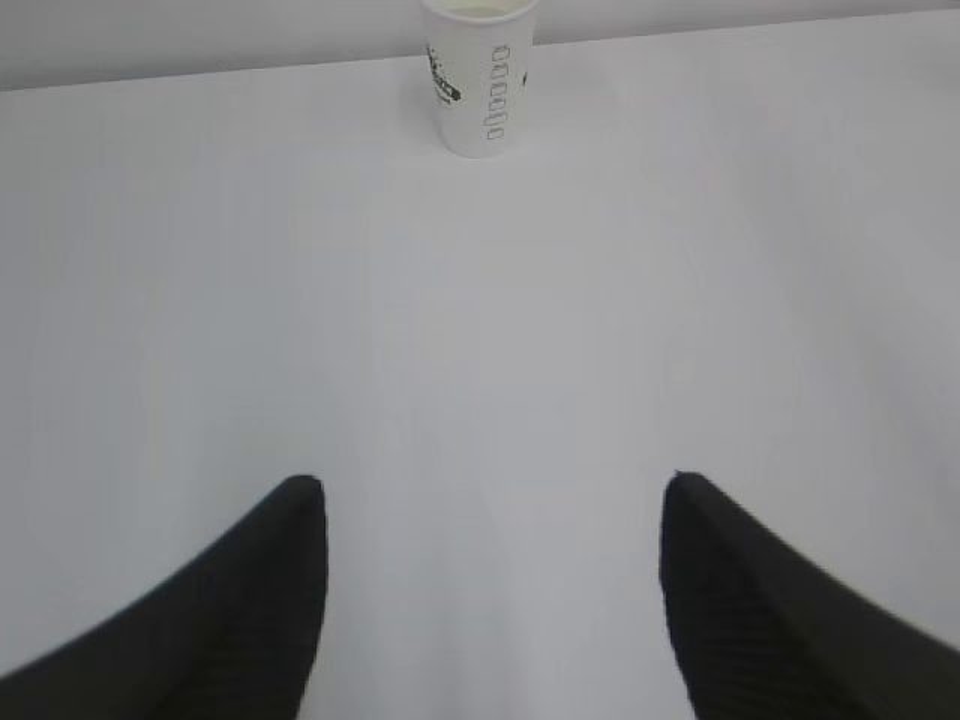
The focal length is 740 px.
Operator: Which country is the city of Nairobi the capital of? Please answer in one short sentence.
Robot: Nairobi is the capital of Kenya.
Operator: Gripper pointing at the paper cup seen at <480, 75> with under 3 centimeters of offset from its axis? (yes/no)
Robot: No.
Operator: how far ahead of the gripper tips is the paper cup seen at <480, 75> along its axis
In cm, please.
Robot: Approx. 41.6 centimeters.
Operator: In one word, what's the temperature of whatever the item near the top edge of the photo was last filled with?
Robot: Unknown
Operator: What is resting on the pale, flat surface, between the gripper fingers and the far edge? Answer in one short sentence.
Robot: A white paper cup is standing on the surface near its far edge.
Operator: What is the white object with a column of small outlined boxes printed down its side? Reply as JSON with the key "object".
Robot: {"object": "paper cup"}
